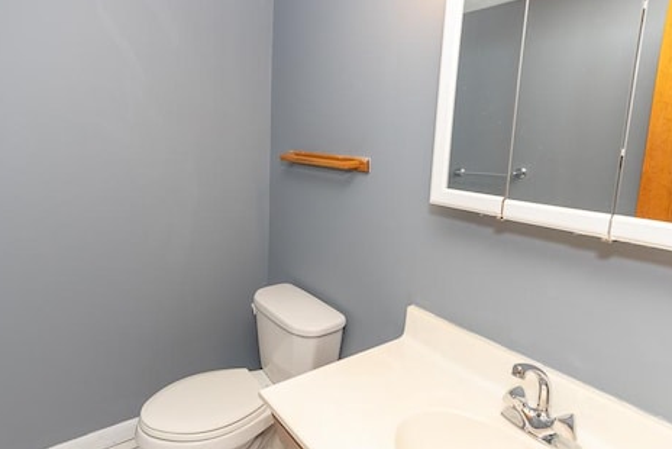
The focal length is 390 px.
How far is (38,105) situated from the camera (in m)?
1.31

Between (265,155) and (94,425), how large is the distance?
1407 mm

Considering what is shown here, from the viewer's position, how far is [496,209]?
38.8 inches

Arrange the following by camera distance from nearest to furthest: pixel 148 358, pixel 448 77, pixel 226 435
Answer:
pixel 448 77 < pixel 226 435 < pixel 148 358

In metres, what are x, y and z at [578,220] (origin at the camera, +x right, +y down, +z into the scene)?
(0.49, -0.01, 0.85)

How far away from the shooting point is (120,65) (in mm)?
1441

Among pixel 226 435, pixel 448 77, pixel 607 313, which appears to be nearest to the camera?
pixel 607 313

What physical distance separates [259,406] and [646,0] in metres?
1.50

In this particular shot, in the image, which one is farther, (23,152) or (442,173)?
(23,152)

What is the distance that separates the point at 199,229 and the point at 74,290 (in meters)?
0.54

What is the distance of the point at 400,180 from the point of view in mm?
1255

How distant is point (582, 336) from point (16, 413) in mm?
1921

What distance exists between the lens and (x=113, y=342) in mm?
1633

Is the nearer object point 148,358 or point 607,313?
point 607,313

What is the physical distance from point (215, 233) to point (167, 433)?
2.74 ft

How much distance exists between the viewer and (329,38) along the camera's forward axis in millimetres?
1451

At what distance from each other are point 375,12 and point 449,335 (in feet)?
3.34

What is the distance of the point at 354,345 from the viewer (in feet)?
4.89

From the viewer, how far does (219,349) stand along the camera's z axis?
6.34 feet

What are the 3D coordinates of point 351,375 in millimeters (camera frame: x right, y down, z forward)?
(34, 397, 1072)

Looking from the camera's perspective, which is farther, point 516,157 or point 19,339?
point 19,339

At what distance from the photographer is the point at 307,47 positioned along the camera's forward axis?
157 cm

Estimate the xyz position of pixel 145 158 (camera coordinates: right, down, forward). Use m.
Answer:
(-0.80, -0.28, 1.56)
